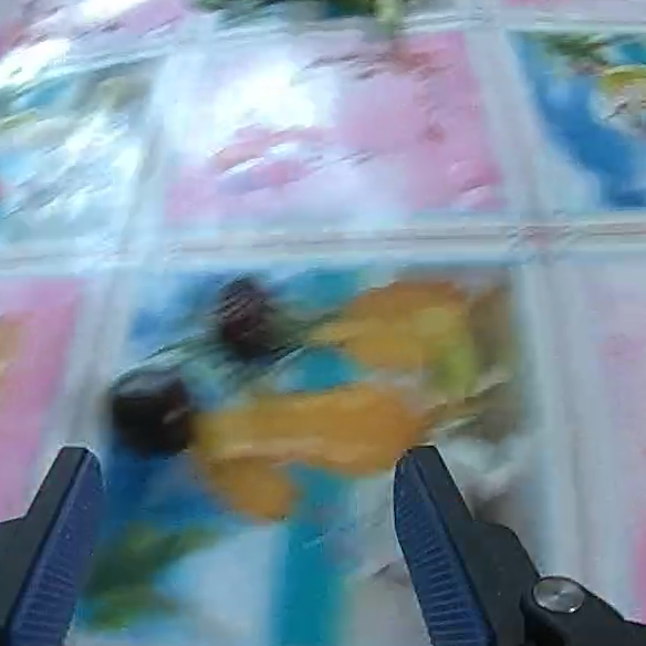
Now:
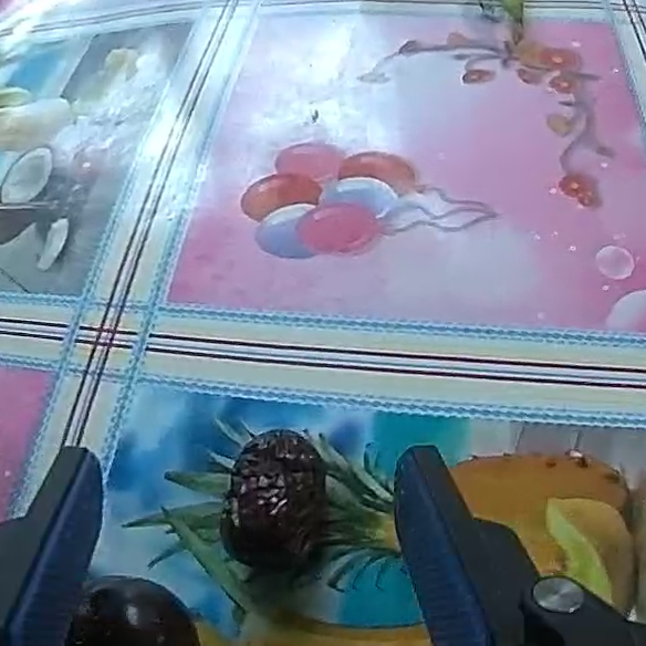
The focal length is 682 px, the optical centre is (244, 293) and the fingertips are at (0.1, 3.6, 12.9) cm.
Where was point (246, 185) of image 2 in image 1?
[210, 155]
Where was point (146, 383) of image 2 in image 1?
[153, 276]
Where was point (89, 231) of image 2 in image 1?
[102, 194]
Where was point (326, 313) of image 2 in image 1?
[270, 222]
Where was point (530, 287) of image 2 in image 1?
[404, 192]
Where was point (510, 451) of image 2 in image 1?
[394, 283]
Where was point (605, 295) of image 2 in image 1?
[454, 192]
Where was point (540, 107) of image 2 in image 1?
[410, 89]
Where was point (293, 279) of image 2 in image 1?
[247, 205]
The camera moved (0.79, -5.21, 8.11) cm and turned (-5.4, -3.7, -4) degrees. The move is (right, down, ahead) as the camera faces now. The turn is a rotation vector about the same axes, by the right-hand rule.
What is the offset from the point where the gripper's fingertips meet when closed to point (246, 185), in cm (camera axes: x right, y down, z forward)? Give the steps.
Match in image 1: (210, 155)
Lens distortion: small
Without the rotation = (210, 155) rotated by (5.4, 3.7, 4) degrees = (266, 86)
Parallax in y = 86 - 185 = -99 px
Pixels from centre = 86 - 293 = -207 px
Depth = (focal length * move down - pixels from centre * move ahead) / parallax = (682 * (-5.21) - (-207) * 8.11) / (-99) = (-3553.22 - (-1678.77)) / (-99) = -1874.45 / (-99) = 18.9 cm
Right of the camera = (x - centre x) * depth / focal length = (246 - 244) * 18.9 / 682 = 0.1 cm
Down from the camera = (y - centre y) * depth / focal length = (185 - 293) * 18.9 / 682 = -3.0 cm
From the fingertips = (right, down, depth) - fingertips = (0.1, -3.0, 18.9) - (0.1, 3.6, 12.9) = (0.0, -6.6, 6.0) cm
Would the fingertips close on that exact spot? no
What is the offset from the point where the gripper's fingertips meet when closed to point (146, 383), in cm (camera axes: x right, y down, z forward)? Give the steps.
Match in image 1: (153, 276)
Lens distortion: small
Without the rotation = (153, 276) rotated by (5.4, 3.7, 4) degrees = (201, 207)
Parallax in y = 207 - 383 = -176 px
Pixels from centre = 207 - 293 = -86 px
Depth = (focal length * move down - pixels from centre * move ahead) / parallax = (682 * (-5.21) - (-86) * 8.11) / (-176) = (-3553.22 - (-697.46)) / (-176) = -2855.76 / (-176) = 16.2 cm
Right of the camera = (x - centre x) * depth / focal length = (146 - 244) * 16.2 / 682 = -2.3 cm
Down from the camera = (y - centre y) * depth / focal length = (383 - 293) * 16.2 / 682 = 2.1 cm
From the fingertips = (right, down, depth) - fingertips = (-2.3, 2.1, 16.2) - (0.1, 3.6, 12.9) = (-2.4, -1.5, 3.3) cm
Would the fingertips close on that exact spot? no
